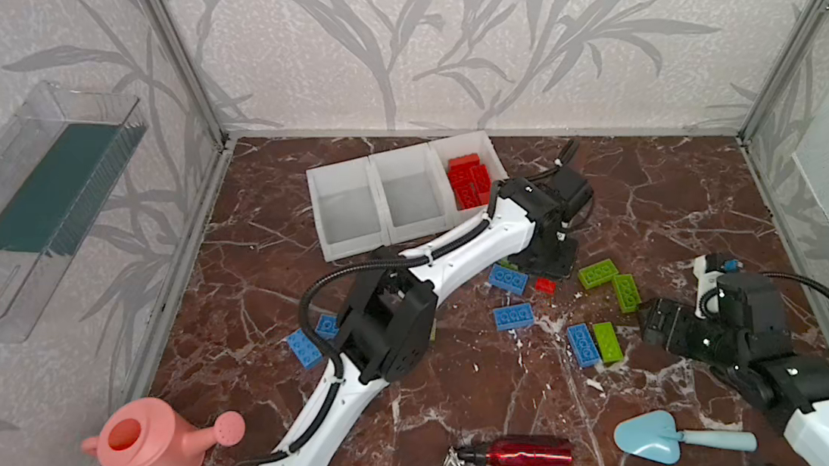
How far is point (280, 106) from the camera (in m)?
1.21
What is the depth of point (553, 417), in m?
0.85
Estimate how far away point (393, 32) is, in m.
1.08
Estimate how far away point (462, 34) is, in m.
1.08
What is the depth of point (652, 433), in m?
0.83
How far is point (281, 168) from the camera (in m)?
1.18
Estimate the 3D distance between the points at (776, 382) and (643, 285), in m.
0.44
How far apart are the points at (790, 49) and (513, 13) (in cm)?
54.3
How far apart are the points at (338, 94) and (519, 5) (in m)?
0.42
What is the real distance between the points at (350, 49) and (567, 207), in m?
0.58
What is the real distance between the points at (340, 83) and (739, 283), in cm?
84.4
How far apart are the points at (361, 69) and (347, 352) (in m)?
0.68
